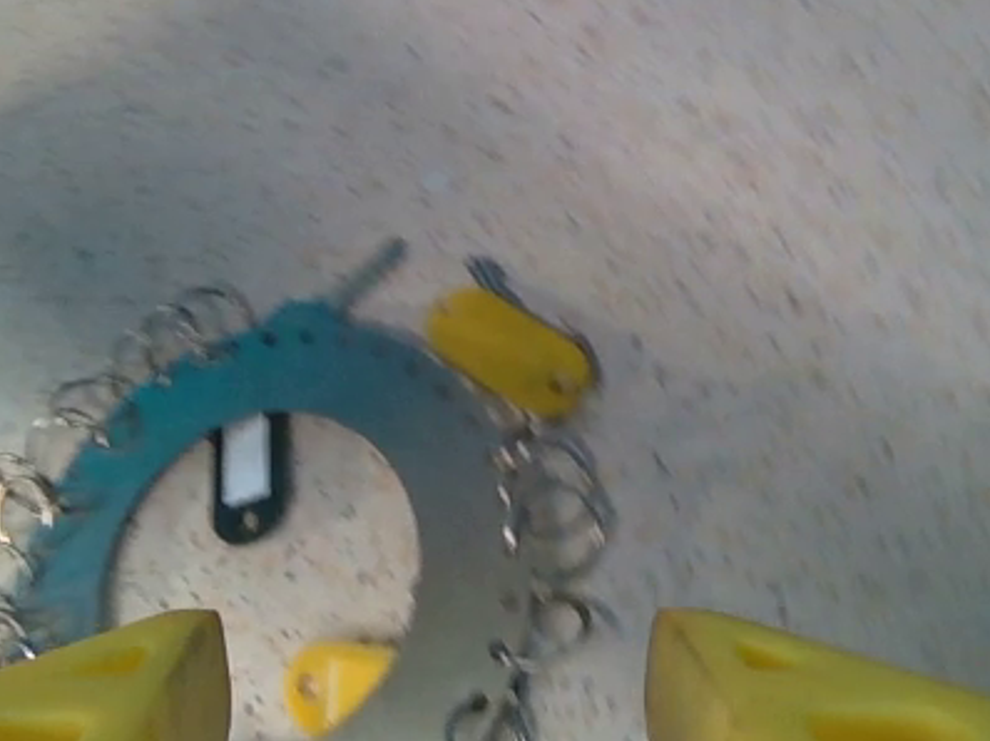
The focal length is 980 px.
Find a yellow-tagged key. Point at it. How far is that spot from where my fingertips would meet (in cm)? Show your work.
Where the fingertips would meet: at (436, 660), depth ≈ 9.3 cm
Yellow-tagged key: at (332, 675), depth ≈ 22.8 cm
Forward = object depth - fingertip depth = 22.8 - 9.3 = 13.5 cm
Right of the fingertips ≈ -2.2 cm
Down from the fingertips ≈ 5.4 cm
Distance = sqrt(forward^2 + right^2 + down^2) = sqrt(13.5^2 + (-2.2)^2 + 5.4^2) = 14.7 cm
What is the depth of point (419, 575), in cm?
23.7
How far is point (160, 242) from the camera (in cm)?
31.0
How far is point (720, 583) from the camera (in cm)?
21.9
